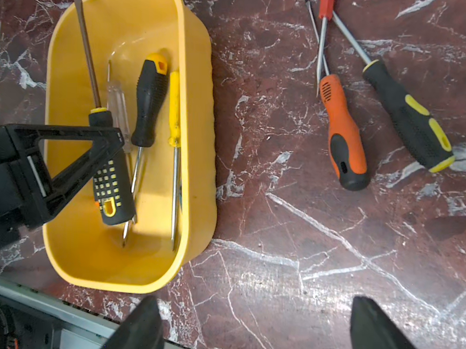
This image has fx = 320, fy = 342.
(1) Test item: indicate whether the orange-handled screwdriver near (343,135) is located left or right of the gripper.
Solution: right
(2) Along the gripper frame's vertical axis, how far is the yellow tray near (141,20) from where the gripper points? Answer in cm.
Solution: up: 4.0 cm
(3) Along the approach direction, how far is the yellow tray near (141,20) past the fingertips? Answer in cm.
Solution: 28.0 cm
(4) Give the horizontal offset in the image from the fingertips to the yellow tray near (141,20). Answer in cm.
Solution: left: 12.0 cm
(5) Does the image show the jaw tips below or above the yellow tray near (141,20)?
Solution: below
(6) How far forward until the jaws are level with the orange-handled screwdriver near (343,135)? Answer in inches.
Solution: 5.6 in
